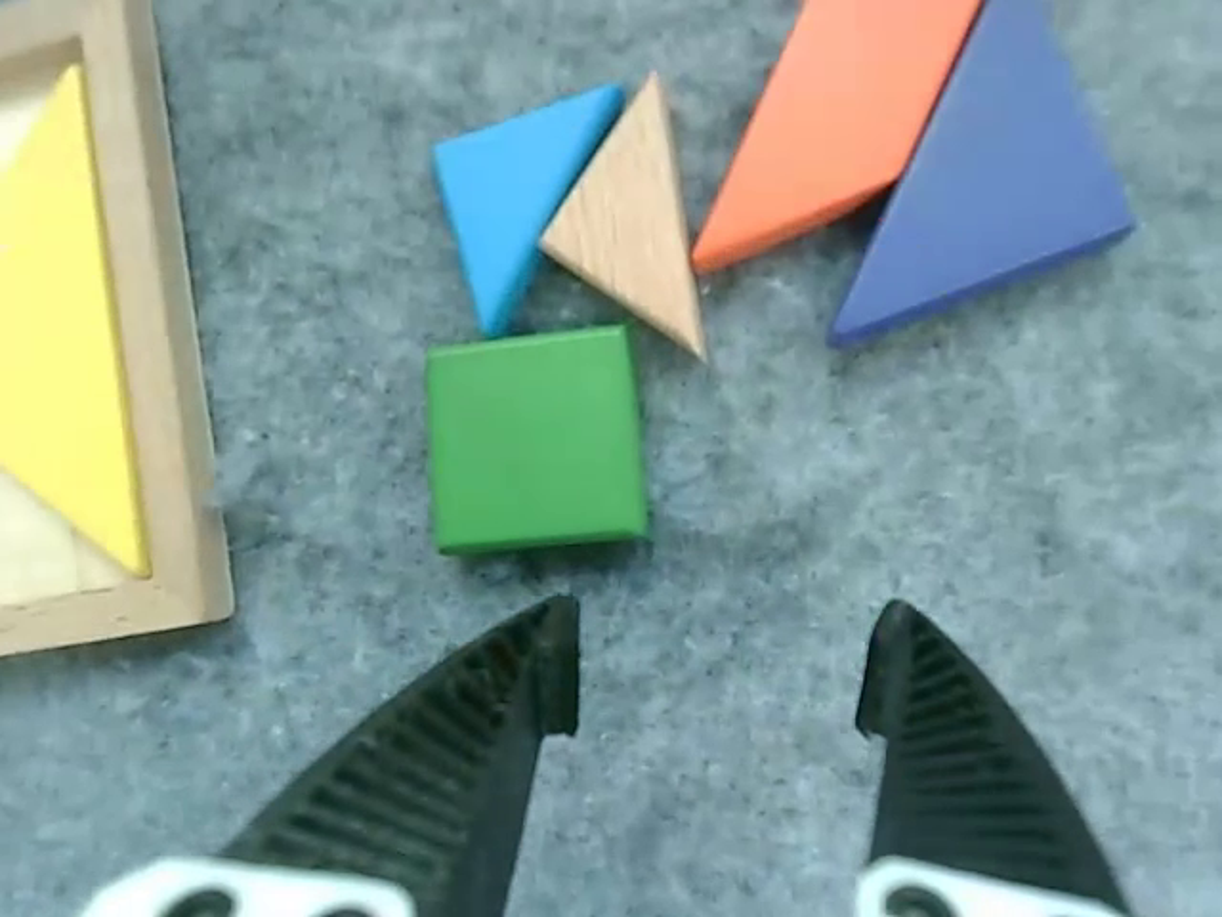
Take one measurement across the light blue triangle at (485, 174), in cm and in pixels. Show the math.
Real size ≈ 2.4 cm
Opposite edges: (434, 148), (556, 211)
Apparent size = √((556 - 434)² + (211 - 148)²) = 137 px
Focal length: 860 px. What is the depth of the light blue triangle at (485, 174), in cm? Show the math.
Distance = focal length × real size / apparent size = 860 × 2.4 / 137 = 15.1 cm
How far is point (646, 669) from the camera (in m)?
0.14
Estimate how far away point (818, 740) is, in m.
0.14
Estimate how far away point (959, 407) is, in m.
0.14
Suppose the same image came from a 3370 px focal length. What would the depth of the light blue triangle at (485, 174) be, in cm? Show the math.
Distance = focal length × real size / apparent size = 3370 × 2.4 / 137 = 59.0 cm
